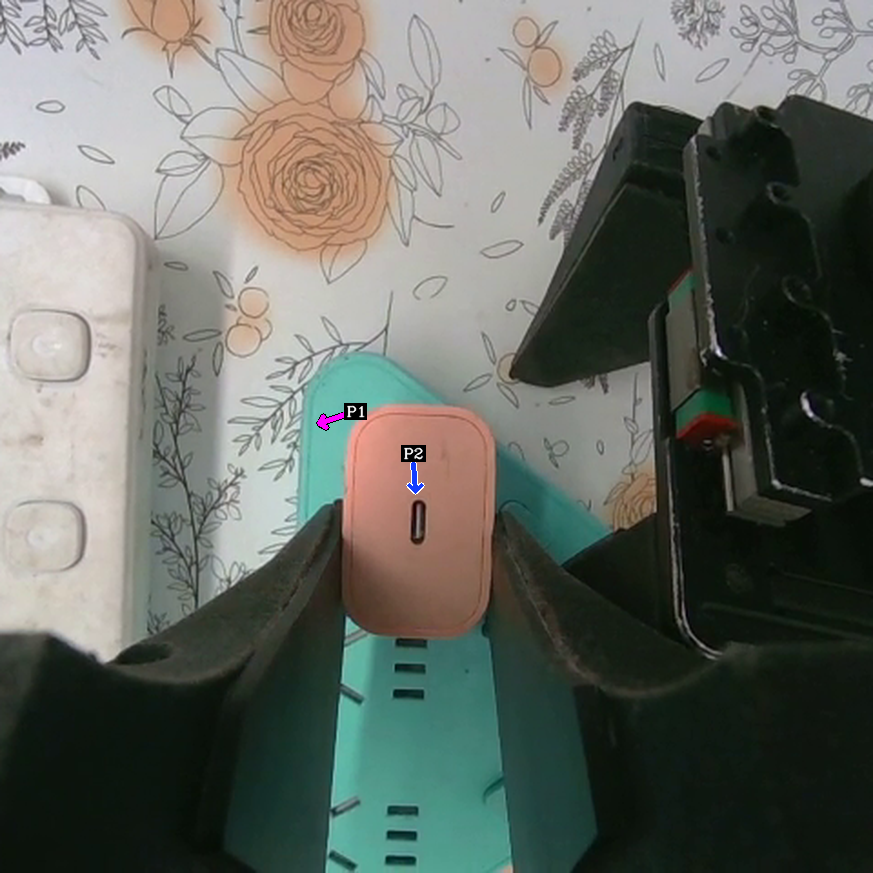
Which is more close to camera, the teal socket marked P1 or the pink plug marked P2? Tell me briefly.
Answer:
I'd say the pink plug.
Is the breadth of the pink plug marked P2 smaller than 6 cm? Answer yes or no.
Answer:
Yes.
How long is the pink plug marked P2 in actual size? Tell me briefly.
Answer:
Roughly 4.2 cm.
